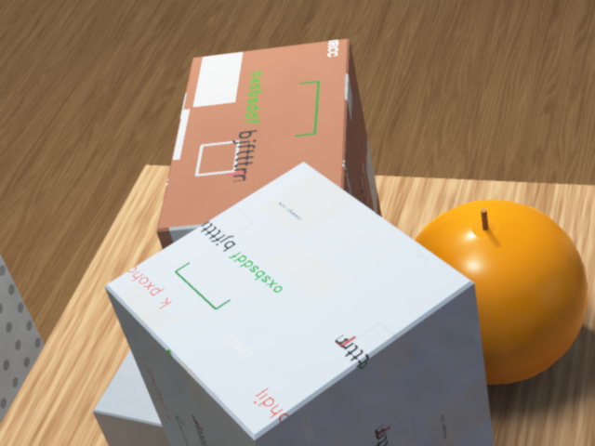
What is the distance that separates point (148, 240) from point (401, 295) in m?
0.357

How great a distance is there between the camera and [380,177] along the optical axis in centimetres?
64.1

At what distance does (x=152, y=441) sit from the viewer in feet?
1.643

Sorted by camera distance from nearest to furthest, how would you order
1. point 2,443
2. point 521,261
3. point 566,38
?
point 521,261, point 2,443, point 566,38

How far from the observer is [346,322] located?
29.5cm

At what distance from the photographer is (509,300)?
47.3cm

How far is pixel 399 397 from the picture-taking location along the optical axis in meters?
0.301

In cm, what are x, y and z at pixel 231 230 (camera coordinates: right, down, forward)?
(-1.8, 0.2, 32.8)

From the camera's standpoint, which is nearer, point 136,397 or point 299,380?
point 299,380

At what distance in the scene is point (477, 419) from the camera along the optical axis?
330 millimetres

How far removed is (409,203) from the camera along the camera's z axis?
2.040ft

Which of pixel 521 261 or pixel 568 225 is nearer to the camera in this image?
pixel 521 261

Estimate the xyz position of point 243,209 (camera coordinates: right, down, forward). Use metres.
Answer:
(-0.015, -0.004, 0.334)

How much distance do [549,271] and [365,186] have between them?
0.281 feet

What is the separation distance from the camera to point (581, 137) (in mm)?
1661

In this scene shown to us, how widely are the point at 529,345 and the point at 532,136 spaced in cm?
124.1

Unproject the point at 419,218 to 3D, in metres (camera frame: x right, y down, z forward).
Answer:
(0.063, -0.002, 0.611)

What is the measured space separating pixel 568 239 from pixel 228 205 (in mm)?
176

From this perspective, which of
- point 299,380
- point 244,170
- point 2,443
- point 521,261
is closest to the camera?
point 299,380

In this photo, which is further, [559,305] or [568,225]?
[568,225]

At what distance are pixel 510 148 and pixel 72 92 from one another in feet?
2.498

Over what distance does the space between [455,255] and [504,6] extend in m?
1.527

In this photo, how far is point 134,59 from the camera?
2.030m
